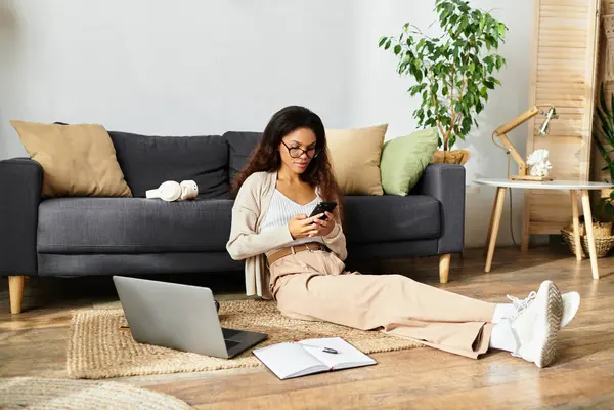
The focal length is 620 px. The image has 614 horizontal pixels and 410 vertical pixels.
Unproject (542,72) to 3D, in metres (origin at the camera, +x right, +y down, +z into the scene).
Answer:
(1.59, -0.89, 4.19)

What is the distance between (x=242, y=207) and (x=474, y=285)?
4.47 ft

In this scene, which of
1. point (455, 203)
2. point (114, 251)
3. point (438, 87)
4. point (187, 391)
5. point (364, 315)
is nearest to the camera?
point (187, 391)

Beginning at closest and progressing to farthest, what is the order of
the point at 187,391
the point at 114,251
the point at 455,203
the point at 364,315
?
the point at 187,391, the point at 364,315, the point at 114,251, the point at 455,203

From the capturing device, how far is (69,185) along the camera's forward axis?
2832 millimetres

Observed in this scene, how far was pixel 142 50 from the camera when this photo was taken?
3.65 metres

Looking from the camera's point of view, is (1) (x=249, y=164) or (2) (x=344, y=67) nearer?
(1) (x=249, y=164)

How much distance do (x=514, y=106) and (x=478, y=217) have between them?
83 centimetres

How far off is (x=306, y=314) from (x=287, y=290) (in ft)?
0.37

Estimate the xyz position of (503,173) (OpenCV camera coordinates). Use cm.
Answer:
(141, -22, 445)

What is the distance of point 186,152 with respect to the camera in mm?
3285

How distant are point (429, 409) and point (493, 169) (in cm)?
308

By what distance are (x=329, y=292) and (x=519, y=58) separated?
9.59ft

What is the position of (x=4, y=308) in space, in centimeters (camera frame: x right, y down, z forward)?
(-127, 43, 261)

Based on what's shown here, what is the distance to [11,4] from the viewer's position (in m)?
3.40

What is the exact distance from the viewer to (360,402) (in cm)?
164

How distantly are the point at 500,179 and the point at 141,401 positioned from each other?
2.77m

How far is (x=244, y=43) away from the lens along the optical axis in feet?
12.6

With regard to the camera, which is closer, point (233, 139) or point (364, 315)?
point (364, 315)

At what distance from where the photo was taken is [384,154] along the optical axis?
3.37m

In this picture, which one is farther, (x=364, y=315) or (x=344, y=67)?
(x=344, y=67)

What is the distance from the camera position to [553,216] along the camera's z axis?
4285 mm

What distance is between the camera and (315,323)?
2342mm
